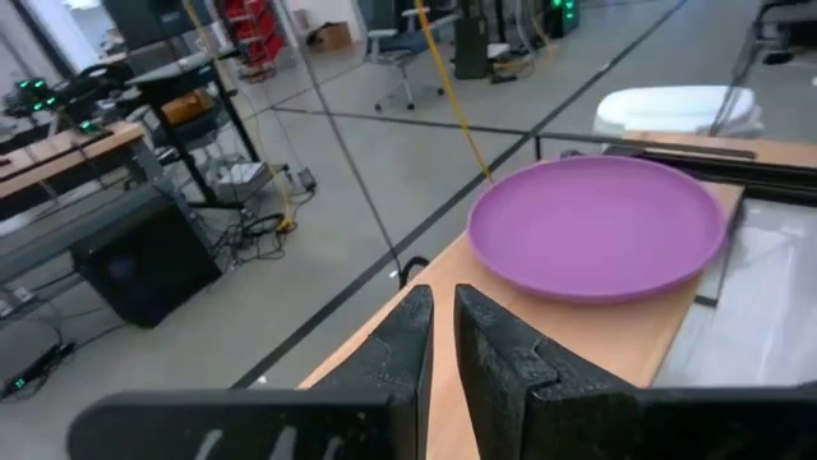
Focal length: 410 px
<question>The gripper needs to line up with the hot pink plate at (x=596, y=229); what side-to-side move does that take?
[A] right by 5.6 in
[B] left by 5.6 in</question>
<answer>[A]</answer>
